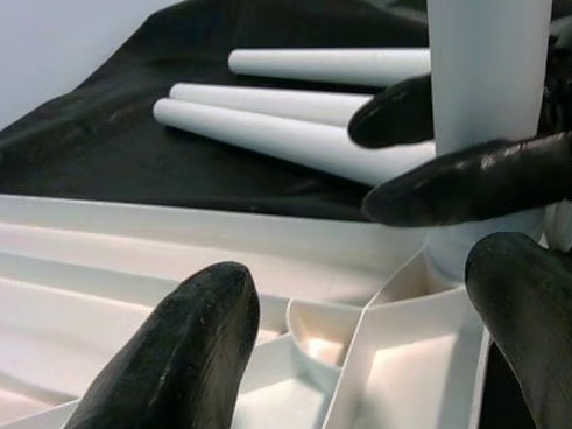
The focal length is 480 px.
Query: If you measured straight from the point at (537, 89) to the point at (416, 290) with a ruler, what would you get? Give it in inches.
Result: 4.2 in
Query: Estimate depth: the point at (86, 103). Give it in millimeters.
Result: 531 mm
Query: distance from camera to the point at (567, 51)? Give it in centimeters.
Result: 15.7 cm
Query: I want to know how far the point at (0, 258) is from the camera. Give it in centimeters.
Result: 33.2 cm
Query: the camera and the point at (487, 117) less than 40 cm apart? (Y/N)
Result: Y
